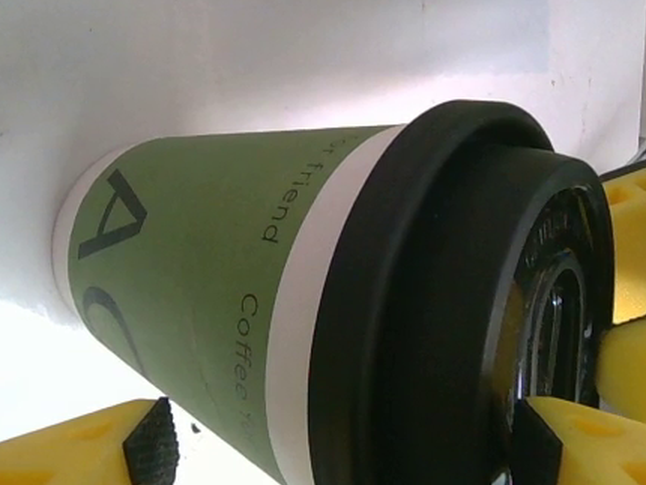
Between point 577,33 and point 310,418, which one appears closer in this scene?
point 310,418

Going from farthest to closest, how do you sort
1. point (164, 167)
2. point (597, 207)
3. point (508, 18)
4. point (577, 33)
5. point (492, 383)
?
point (577, 33) > point (508, 18) > point (164, 167) > point (597, 207) > point (492, 383)

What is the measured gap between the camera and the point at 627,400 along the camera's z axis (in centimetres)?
11.2

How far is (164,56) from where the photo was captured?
177 millimetres

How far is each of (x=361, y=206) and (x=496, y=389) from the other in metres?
0.032

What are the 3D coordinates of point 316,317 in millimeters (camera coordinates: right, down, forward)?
(-1, 11, 85)

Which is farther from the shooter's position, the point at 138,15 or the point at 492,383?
the point at 138,15

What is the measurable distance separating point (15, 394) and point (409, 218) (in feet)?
0.427

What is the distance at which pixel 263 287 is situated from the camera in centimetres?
9.4

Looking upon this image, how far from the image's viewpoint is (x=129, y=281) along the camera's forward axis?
12.6 cm

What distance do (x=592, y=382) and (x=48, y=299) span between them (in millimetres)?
138

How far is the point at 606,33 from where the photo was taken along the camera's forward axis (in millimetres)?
502

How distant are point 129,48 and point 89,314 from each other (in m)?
0.076

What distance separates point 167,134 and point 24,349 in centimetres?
7.3

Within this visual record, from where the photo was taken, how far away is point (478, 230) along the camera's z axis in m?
0.085

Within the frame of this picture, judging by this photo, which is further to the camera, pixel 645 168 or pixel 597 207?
pixel 645 168

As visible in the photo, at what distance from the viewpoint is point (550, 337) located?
4.33 inches

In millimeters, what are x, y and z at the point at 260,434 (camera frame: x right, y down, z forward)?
(-10, 31, 98)

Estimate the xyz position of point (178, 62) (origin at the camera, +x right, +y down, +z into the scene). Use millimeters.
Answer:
(-45, -56, 181)

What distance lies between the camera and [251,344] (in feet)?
0.311

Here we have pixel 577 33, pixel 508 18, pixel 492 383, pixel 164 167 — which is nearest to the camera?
pixel 492 383

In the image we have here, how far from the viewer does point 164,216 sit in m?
0.121
